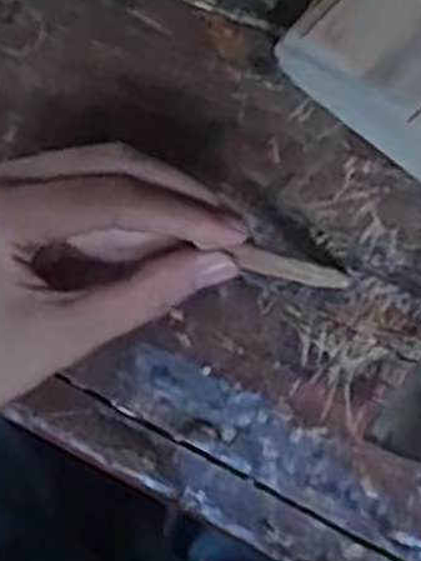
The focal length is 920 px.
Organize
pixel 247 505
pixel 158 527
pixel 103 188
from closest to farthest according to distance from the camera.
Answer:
pixel 103 188 → pixel 247 505 → pixel 158 527

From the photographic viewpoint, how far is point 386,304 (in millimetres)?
368

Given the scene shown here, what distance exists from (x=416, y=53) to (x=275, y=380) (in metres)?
0.14

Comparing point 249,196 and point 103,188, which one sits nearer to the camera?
point 103,188

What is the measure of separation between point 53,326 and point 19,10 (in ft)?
0.55

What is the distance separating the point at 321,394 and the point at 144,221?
0.11 meters

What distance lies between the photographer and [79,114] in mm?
378

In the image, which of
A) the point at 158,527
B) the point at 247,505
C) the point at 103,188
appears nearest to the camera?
the point at 103,188

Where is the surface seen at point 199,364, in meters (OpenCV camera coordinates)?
(-0.005, 0.032, 0.359)

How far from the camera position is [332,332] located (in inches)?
14.32

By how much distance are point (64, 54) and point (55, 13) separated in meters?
0.02

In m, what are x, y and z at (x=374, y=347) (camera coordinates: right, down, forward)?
(0.062, 0.025, 0.363)

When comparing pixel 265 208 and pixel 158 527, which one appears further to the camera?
pixel 158 527

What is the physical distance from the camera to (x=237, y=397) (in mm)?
358

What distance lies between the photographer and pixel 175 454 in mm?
355

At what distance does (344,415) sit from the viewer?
35.6 centimetres

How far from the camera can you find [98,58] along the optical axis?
0.39 meters

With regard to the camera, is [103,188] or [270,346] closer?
[103,188]

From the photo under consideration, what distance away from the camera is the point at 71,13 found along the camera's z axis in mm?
394

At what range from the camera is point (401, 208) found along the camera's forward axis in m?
0.38

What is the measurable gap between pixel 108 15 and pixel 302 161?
0.11m

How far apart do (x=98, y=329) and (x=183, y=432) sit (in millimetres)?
73

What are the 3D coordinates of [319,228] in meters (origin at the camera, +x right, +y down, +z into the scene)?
(0.043, -0.021, 0.375)
